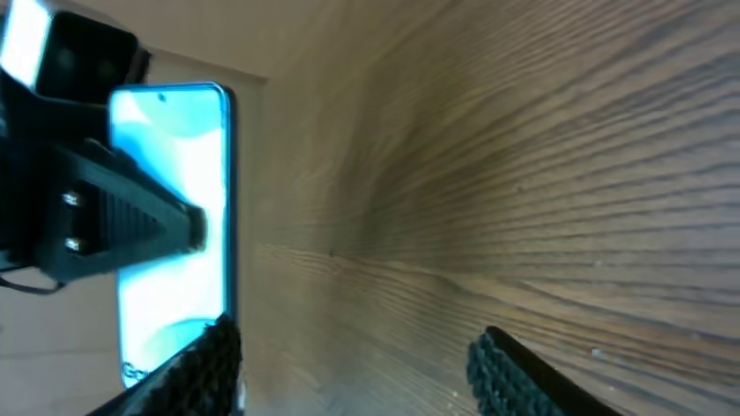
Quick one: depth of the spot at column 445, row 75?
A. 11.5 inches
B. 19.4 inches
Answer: A
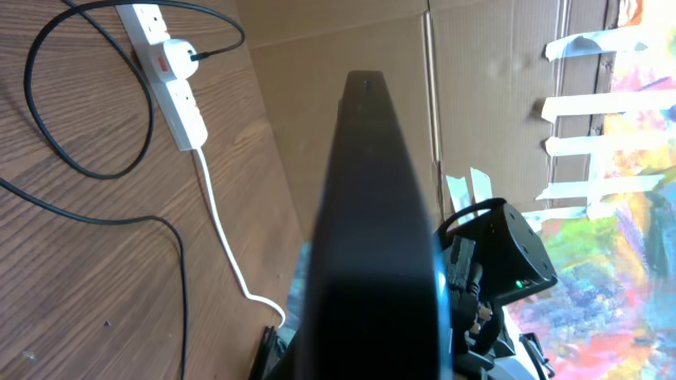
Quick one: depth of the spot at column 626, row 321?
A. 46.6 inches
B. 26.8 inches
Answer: A
